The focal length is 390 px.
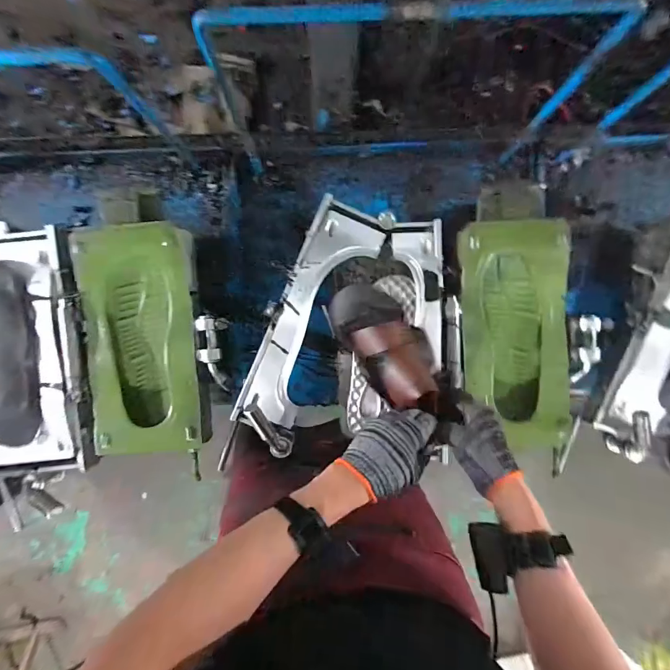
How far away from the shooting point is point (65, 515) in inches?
58.90

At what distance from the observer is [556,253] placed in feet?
1.98

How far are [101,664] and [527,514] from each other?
1.396 feet

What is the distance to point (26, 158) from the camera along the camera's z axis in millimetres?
829

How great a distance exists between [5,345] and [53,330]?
0.227ft

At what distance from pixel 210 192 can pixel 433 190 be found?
44.6 cm

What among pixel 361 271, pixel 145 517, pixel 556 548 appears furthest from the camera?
pixel 145 517

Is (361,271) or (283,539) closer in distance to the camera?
(283,539)

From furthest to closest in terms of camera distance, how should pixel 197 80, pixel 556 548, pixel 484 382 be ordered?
pixel 197 80 > pixel 484 382 > pixel 556 548

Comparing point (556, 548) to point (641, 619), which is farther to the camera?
point (641, 619)

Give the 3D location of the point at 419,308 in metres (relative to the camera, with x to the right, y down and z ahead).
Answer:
(0.134, -0.043, 0.608)

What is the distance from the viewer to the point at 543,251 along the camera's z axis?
609mm

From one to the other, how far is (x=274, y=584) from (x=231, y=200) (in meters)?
0.67

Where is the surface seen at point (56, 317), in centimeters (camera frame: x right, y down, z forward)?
(-44.6, -2.7, 63.2)

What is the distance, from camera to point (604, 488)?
1654 mm

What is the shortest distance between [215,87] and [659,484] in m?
2.31

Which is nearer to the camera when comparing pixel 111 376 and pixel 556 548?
pixel 556 548

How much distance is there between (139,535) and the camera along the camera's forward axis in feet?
5.15

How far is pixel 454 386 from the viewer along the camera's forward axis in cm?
61.2

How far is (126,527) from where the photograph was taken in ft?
5.09

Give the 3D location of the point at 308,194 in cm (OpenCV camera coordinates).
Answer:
(-5.4, -29.2, 80.7)

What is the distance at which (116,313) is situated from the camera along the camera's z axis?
0.66 meters

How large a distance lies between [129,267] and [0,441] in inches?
13.54
